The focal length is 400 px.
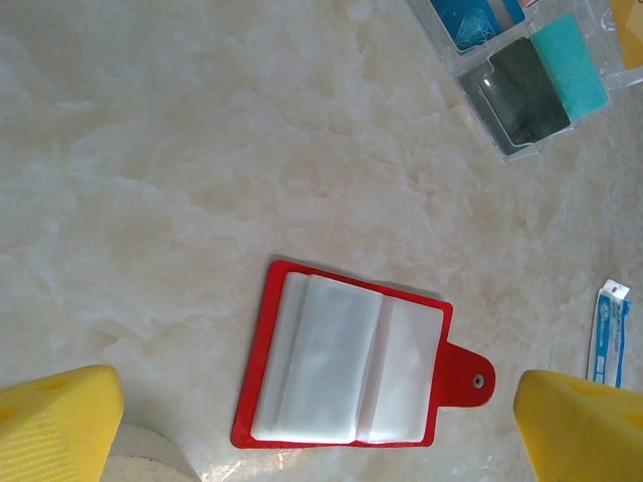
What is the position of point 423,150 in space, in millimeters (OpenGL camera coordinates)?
(84, 73, -304)

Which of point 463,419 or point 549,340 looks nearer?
point 463,419

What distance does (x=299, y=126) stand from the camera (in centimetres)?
24.4

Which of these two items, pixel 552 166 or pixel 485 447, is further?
pixel 552 166

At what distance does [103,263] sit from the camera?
18.4 cm

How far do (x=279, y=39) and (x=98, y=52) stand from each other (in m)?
0.102

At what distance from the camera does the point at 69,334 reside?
0.576 feet

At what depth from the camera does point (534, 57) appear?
299 mm

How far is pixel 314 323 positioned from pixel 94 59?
0.177m

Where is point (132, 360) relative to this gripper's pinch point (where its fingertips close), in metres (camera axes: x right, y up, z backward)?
(-0.089, -0.022, -0.096)

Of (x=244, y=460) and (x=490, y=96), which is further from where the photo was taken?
(x=490, y=96)

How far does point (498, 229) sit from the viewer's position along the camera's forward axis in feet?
1.175

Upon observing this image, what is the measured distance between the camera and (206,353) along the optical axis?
209 millimetres

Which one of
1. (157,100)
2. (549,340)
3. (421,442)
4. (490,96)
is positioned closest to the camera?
(157,100)

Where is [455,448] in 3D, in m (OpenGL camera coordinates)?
(0.115, -0.166, -0.319)

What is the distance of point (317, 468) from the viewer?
0.246 metres

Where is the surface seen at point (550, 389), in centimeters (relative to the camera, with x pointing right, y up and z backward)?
(4.9, -3.0, -8.1)

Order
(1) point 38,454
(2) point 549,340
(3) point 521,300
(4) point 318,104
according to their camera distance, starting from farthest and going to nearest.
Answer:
(2) point 549,340 → (3) point 521,300 → (4) point 318,104 → (1) point 38,454

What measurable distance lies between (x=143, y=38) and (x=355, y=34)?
14.2cm

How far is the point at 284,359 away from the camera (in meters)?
0.226

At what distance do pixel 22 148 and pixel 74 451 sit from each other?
0.145 m

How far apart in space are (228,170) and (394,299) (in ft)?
0.457

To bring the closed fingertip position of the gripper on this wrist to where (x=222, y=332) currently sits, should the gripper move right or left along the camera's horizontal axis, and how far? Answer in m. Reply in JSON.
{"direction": "left", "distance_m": 0.051}

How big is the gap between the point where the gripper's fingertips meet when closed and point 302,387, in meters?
0.145

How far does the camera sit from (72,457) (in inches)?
3.03

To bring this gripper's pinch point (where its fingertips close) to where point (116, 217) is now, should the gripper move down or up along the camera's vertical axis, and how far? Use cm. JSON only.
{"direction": "up", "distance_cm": 4.7}

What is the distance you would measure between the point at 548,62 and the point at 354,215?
0.201 meters
